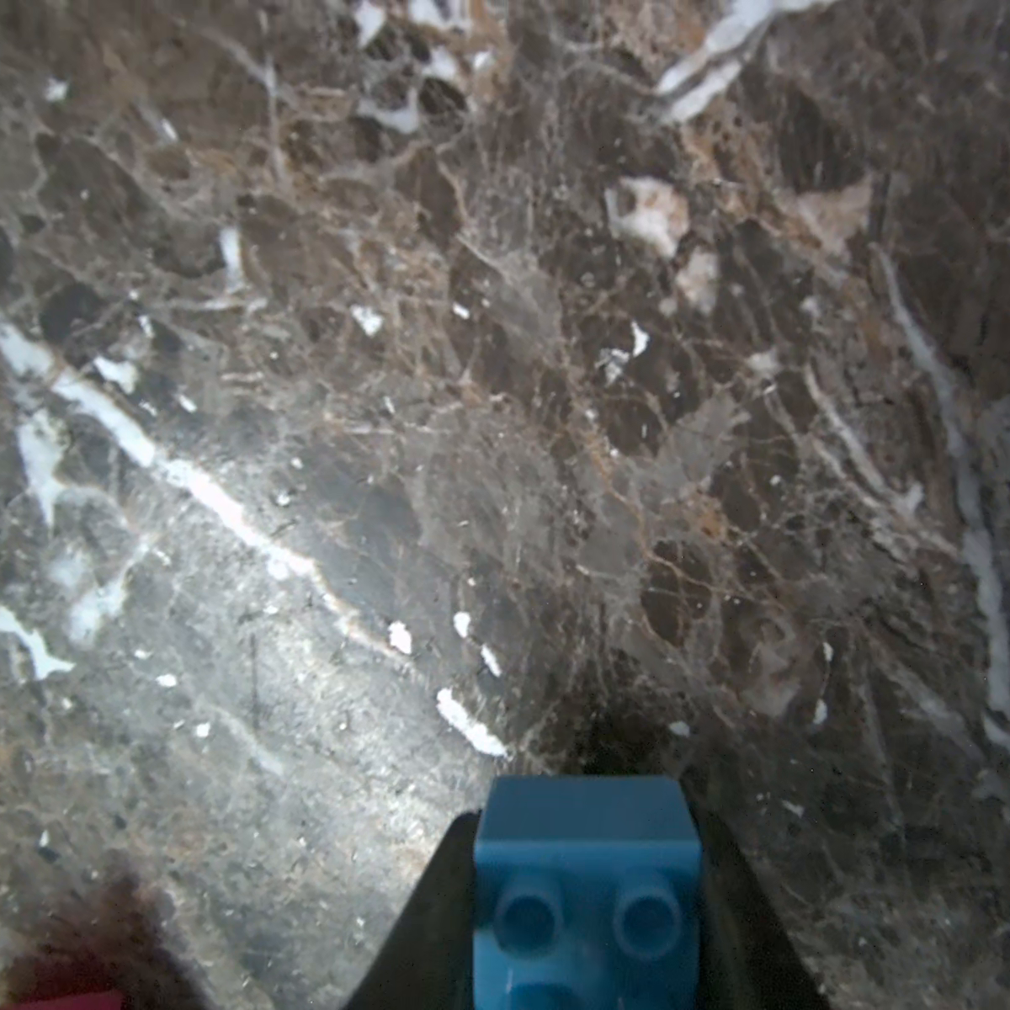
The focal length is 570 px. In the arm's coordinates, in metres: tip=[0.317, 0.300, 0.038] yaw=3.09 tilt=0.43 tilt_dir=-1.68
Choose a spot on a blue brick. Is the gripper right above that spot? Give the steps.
Blue brick: at (587, 873)
Where the gripper would land: (580, 842)
Error right in the image: about 0.001 m
Error up in the image: about 0.006 m (measured in the arm's xy plane; from this camera angle, the point appears below the landing spot)
Image right, in the arm's axes = (cos(yaw), sin(yaw)) = (cos(3.09), sin(3.09)) = (-0.999, 0.052)
Image up, in the arm's axes = (-sin(yaw), cos(yaw)) = (-0.052, -0.999)
Move = error right * image right + error up * image up = 0.001 * (-0.999, 0.052) + 0.006 * (-0.052, -0.999) = (-0.001, -0.006) m
Target = tip + move = (0.317, 0.300) + (-0.001, -0.006) = (0.316, 0.294) m
Length of the move = sqrt((-0.001)^2 + (-0.006)^2) = 0.006 m
Lined up (within 0.02 m)? 0.006 < 0.02, so yes
